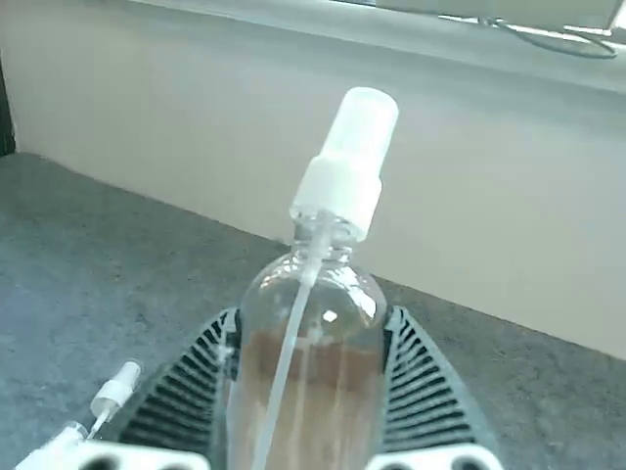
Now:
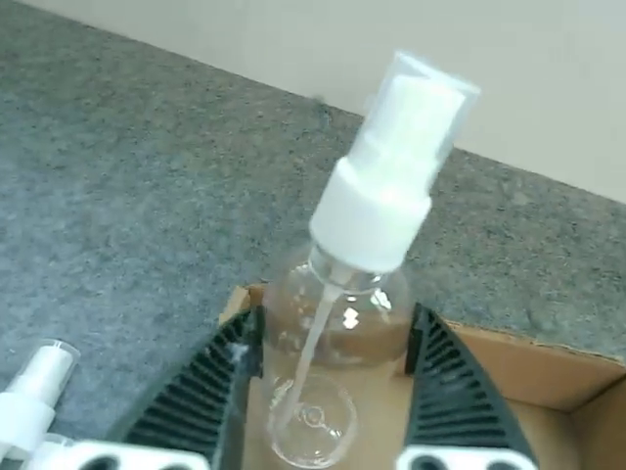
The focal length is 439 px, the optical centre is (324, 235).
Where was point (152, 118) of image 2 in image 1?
[174, 250]
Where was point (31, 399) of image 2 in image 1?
[125, 382]
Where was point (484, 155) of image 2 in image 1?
[380, 276]
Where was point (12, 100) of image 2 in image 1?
[81, 236]
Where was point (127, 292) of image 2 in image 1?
[166, 342]
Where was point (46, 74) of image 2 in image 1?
[102, 221]
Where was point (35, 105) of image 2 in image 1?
[98, 239]
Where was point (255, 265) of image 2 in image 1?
hidden
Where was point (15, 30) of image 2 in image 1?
[76, 191]
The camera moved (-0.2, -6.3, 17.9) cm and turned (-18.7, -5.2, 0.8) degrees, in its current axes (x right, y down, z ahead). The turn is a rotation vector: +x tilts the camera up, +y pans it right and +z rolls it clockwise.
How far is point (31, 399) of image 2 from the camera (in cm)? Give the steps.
Same point in image 1: (125, 382)
Lens distortion: small
Corrected for the turn = (125, 382) rotated by (18.7, 5.2, -0.8) degrees = (181, 233)
Parallax in y = 233 - 399 = -166 px
Pixels from centre = 233 - 235 = -2 px
Depth = (focal length * move down - pixels from centre * move ahead) / parallax = (439 * (-6.3) - (-2) * 17.9) / (-166) = (-2765.7 - (-35.8)) / (-166) = -2729.9 / (-166) = 16.4 cm
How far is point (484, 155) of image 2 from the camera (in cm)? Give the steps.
Same point in image 1: (380, 276)
Lens distortion: small
Corrected for the turn = (380, 276) rotated by (18.7, 5.2, -0.8) degrees = (423, 129)
Parallax in x = 423 - 484 = -61 px
Pixels from centre = 423 - 324 = 99 px
Depth = (focal length * move right - pixels from centre * move ahead) / parallax = (439 * (-0.2) - 99 * 17.9) / (-61) = (-87.8 - 1772.1) / (-61) = -1859.9 / (-61) = 30.5 cm
